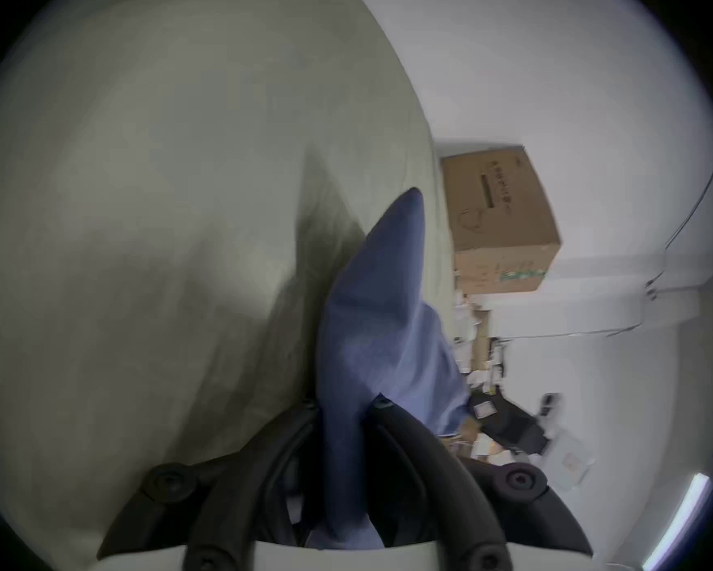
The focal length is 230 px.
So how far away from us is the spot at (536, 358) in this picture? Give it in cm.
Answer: 247.0 centimeters or so.
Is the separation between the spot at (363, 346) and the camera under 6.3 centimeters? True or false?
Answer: false
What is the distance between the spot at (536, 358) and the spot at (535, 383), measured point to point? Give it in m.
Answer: Roughly 0.342 meters in a straight line.
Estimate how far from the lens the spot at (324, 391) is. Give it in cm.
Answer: Roughly 9.2 centimeters from the viewpoint.
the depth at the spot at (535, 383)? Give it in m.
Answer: 2.366 meters, roughly.
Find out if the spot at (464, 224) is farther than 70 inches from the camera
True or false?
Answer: false
